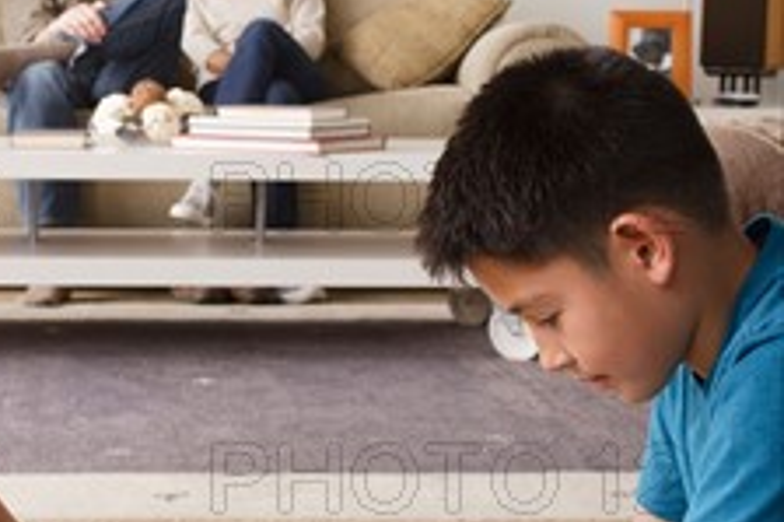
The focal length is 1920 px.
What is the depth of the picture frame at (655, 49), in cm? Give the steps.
Edges: (684, 9), (684, 94)
Real size ≈ 24.3 cm
Size in the image = 94 − 9 = 85 px
Depth = focal length × real size ÷ size in the image = 1920 × 24.3 ÷ 85 = 548.9 cm
